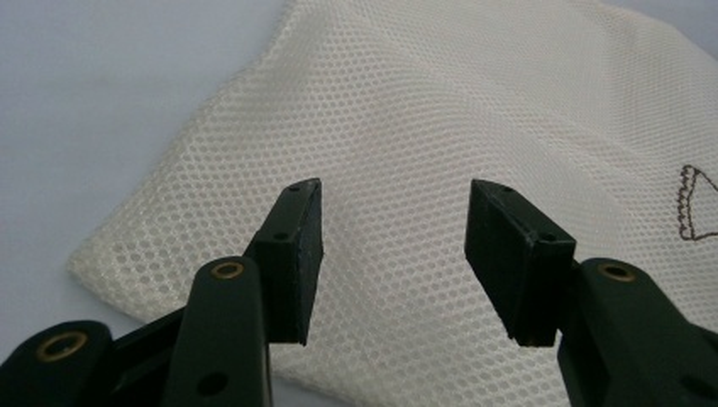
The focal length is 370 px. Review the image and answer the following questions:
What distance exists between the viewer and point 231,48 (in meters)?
0.192

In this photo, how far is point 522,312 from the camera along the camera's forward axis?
0.077 meters

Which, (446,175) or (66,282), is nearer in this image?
(66,282)

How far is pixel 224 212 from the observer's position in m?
0.139

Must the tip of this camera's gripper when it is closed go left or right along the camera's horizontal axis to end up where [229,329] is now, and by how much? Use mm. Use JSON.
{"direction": "left", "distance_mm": 30}

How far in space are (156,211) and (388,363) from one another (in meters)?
0.105

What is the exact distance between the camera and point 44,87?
0.511ft

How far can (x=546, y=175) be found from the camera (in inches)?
8.17

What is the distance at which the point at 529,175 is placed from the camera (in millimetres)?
202

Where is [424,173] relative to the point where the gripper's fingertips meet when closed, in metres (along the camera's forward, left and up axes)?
(0.067, -0.022, 0.016)

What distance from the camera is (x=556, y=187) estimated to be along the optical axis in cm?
20.6

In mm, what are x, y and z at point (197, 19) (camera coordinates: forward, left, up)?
(193, 86, 98)

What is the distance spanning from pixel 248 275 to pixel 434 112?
0.492 feet

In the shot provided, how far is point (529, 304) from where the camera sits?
0.252 ft

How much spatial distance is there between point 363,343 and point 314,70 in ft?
0.428

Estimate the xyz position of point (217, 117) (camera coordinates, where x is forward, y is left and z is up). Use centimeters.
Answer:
(16.2, 6.3, 3.8)

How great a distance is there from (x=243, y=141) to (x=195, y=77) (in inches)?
1.89

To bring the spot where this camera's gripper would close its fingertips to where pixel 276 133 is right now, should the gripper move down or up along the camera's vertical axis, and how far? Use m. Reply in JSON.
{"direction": "up", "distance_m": 0.034}

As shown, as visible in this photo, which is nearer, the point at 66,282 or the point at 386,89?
the point at 66,282

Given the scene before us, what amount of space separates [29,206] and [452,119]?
189mm

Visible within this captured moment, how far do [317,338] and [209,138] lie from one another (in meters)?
0.094

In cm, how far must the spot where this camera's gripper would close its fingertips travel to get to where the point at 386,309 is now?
5.5

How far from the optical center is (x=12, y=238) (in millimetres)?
132

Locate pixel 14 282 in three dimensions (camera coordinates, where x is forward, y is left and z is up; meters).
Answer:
(0.127, 0.120, -0.027)
